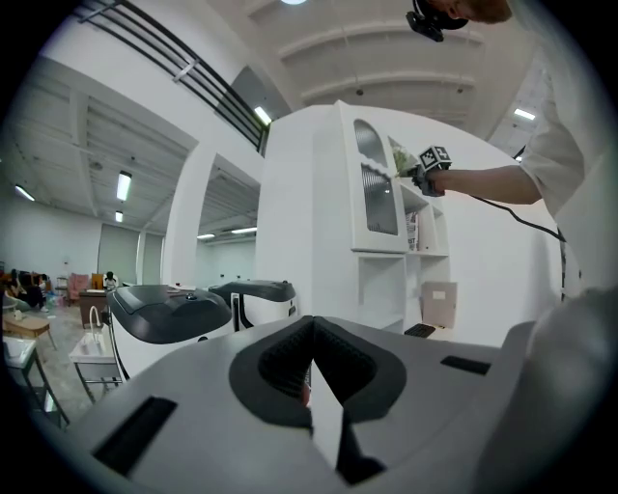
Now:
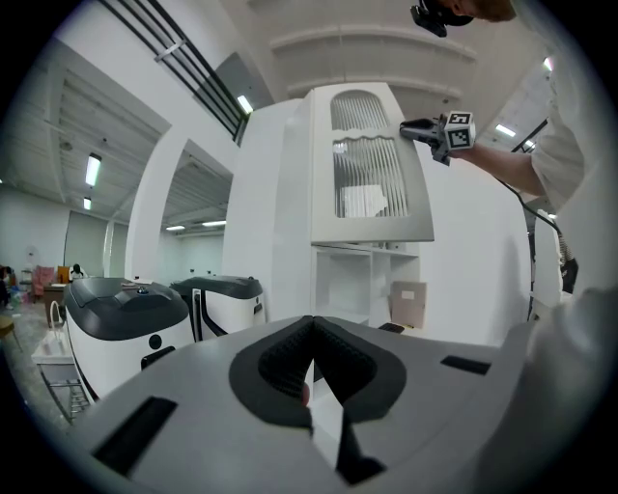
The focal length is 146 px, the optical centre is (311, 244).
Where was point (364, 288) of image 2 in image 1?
[398, 289]
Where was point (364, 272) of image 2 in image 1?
[398, 274]
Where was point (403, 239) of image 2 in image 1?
[432, 240]
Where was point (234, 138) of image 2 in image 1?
[257, 149]
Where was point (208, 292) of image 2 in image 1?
[246, 296]
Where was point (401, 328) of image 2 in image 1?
[432, 328]
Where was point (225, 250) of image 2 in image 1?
[257, 256]
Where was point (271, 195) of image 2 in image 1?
[300, 202]
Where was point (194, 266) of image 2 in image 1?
[224, 271]
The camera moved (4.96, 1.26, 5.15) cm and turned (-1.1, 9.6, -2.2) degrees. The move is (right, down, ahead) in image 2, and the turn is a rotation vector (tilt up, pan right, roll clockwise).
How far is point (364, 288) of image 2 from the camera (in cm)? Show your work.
Same point in image 1: (398, 289)
Lens distortion: too large to triangulate
Estimated depth ≈ 52.3 cm
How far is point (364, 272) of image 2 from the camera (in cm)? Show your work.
Same point in image 1: (398, 274)
Lens distortion: too large to triangulate
Estimated depth ≈ 53.2 cm
